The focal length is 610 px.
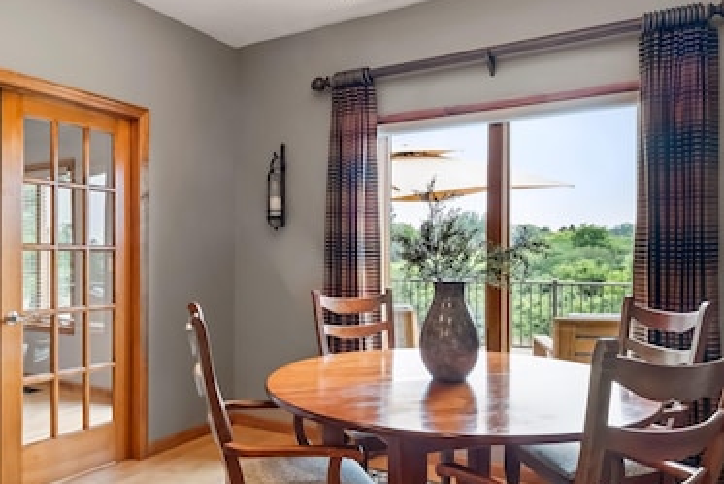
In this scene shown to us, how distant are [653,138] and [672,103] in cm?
17

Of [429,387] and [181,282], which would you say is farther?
[181,282]

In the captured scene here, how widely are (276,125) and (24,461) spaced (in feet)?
7.89

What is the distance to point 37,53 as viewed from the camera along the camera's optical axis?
115 inches

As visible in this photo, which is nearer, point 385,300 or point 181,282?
point 385,300

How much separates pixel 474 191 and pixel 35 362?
2520 millimetres

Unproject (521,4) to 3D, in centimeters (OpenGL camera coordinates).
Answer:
(84, 126, -321)

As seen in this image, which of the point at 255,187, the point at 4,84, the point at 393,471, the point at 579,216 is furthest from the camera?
the point at 255,187

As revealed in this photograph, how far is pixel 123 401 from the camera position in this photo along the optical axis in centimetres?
349

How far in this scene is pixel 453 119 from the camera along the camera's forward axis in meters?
3.41

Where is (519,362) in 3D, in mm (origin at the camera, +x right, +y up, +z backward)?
(626, -479, -2470)

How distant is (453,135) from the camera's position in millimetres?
3627

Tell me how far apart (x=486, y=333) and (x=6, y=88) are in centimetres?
277

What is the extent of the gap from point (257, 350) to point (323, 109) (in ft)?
5.45

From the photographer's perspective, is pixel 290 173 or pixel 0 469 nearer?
pixel 0 469

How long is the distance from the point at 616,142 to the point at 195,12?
253 centimetres

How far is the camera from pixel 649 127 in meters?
2.80

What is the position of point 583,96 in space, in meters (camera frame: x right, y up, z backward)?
(1.10, 0.73, -3.05)

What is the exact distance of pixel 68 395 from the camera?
322 centimetres

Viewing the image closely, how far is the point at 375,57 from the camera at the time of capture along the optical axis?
12.0 feet

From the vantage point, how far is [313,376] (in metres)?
2.22

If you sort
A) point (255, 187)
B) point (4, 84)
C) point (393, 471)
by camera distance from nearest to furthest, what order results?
point (393, 471) → point (4, 84) → point (255, 187)

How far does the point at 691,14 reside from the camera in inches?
106
